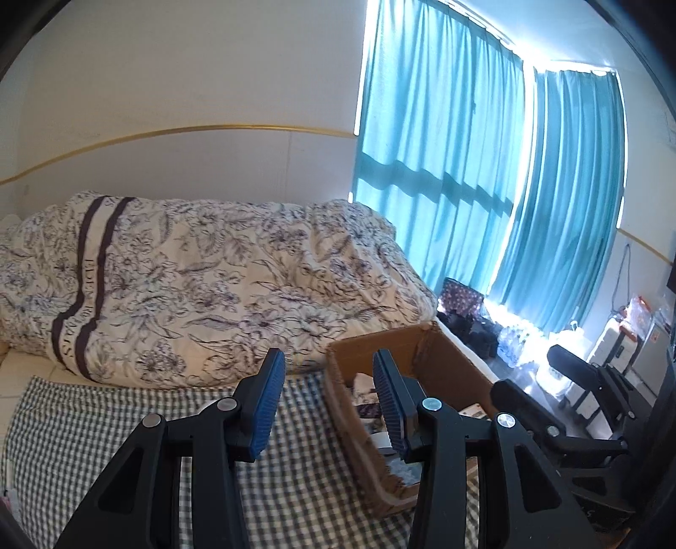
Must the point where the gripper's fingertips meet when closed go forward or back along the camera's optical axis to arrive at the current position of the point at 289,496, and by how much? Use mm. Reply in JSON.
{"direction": "forward", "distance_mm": 176}

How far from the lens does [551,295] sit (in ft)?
4.980

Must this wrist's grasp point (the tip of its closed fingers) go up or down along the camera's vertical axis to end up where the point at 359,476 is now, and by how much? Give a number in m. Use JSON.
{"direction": "down", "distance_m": 0.259}

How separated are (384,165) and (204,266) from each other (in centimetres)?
112.0

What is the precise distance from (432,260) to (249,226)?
1397 millimetres

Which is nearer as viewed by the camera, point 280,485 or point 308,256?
point 280,485

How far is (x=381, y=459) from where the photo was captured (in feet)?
0.808

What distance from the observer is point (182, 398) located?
43.8 cm

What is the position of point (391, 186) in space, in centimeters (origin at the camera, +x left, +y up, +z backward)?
(-36.7, 59.9, -139.0)

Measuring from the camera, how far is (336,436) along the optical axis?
0.408 metres

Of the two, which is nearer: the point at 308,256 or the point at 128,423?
the point at 128,423

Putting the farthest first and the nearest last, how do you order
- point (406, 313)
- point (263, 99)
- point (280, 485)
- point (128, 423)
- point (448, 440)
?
point (263, 99) > point (406, 313) > point (128, 423) > point (280, 485) > point (448, 440)

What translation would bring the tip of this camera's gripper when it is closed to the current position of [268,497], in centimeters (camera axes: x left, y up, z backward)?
(8.9, -28.4, -16.8)

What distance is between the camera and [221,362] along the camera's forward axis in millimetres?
482

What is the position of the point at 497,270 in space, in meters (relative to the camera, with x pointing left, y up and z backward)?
(-1.538, 0.177, -2.000)

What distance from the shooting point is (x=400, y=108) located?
115.7 centimetres

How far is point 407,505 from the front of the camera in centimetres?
24.6

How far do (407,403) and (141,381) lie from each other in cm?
55.2

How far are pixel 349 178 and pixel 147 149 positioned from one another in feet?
3.298

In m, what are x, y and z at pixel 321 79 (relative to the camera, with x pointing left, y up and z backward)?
(0.029, 0.996, -0.934)

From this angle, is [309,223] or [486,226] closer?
[309,223]

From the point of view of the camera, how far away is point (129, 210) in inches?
25.56

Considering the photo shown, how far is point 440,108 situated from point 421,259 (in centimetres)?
102.3

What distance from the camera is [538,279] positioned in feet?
5.387

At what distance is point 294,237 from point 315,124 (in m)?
0.707

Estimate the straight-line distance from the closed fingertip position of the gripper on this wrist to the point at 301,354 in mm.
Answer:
422

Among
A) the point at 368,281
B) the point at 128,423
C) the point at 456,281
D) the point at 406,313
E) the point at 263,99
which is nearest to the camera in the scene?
the point at 128,423
